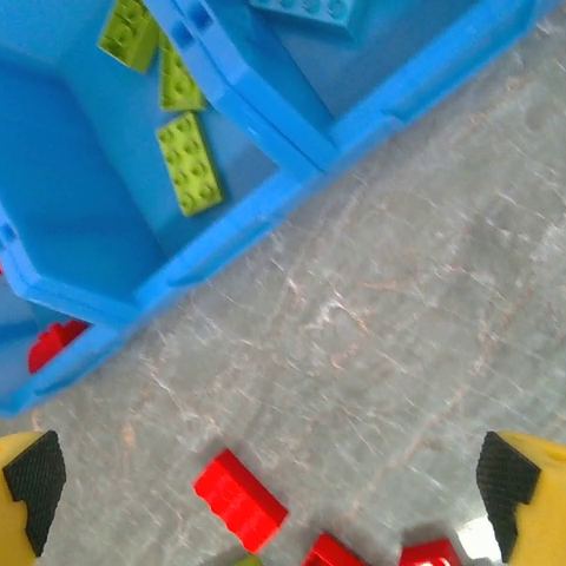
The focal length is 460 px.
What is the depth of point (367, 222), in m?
0.278
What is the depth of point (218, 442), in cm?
34.0
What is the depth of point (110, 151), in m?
0.351
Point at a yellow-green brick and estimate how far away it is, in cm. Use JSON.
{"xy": [181, 138], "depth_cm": 31.1}
